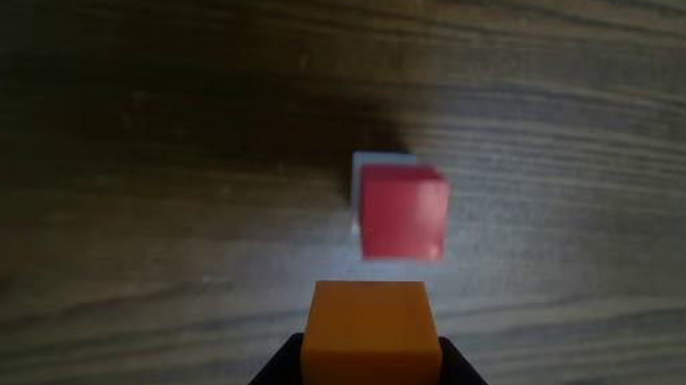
In this image, which is closer: the spot at (567, 348) or the spot at (108, 3)? Reply in plain English.
The closer one is the spot at (108, 3).
If I'm looking through this camera, how far away is the spot at (181, 137)? Reply in plain English.
17.6 cm or so.
Find the distance between the spot at (574, 145) and the camera. Reply in plain English.
I'd estimate 17.8 cm.
dist the spot at (96, 191) to the spot at (108, 3)? Reply in plain English.
It comes to 7.3 cm.
Report the depth value at the spot at (96, 191). Reply in plain English.
Close to 18.1 cm.
How far is the spot at (677, 312) from where the picture was taken? Reply in plain English.
19.8 cm, roughly.
What's the camera depth reading for the spot at (25, 108)? Reply in plain English.
Close to 17.3 cm.
